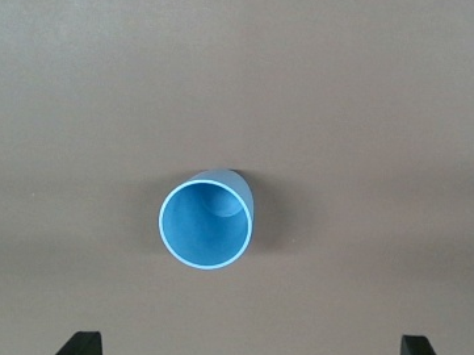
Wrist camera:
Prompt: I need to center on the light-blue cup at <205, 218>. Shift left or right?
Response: Left!

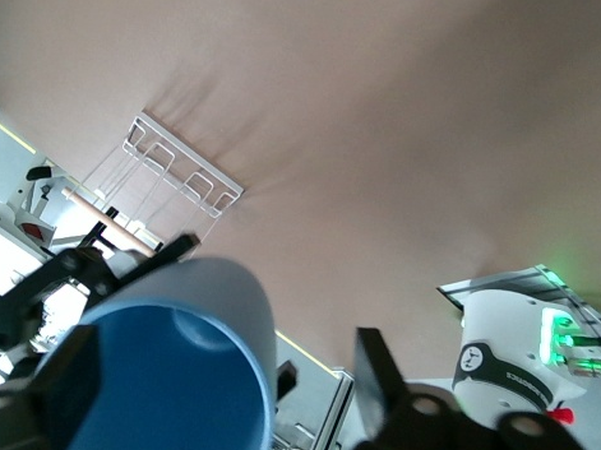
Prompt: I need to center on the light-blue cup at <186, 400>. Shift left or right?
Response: Left!

